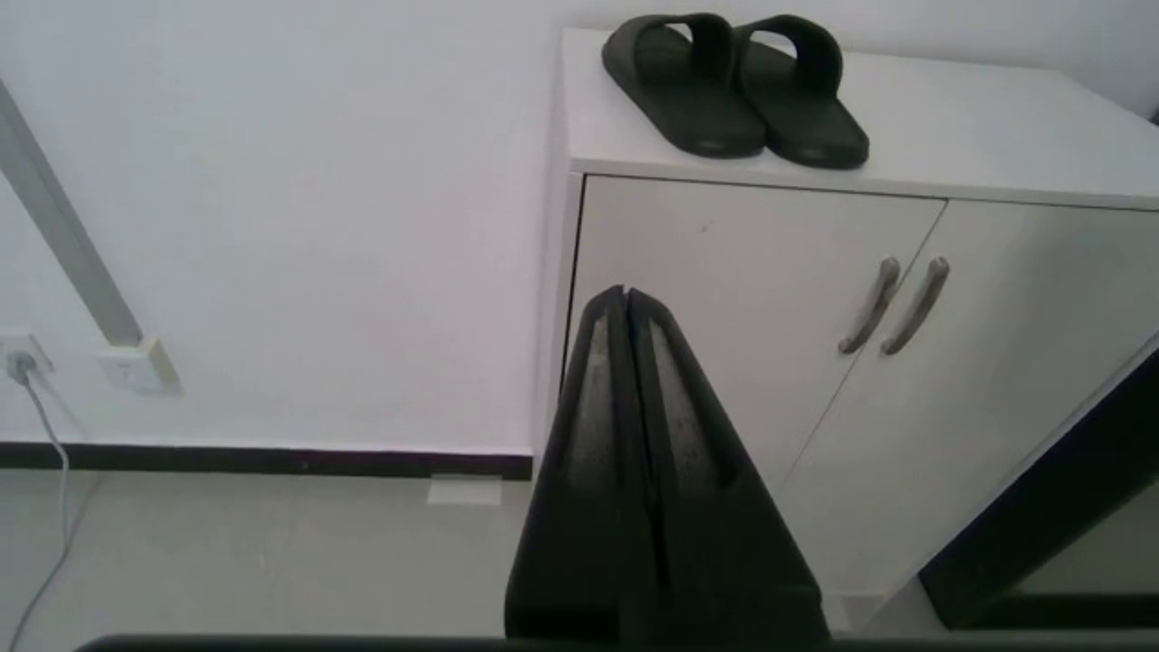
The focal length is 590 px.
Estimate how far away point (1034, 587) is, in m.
0.70
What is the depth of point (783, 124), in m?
0.33
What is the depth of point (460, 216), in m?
0.60
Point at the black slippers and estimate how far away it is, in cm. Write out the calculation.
Pixel: (736, 82)
Edges: (607, 72), (838, 94)
Apparent span = √((838 − 607)² + (94 − 72)²) = 232 px
True span ≈ 14.8 cm
Distance from the camera = focal length × true span / apparent span = 590 × 14.8 / 232 = 37.6 cm
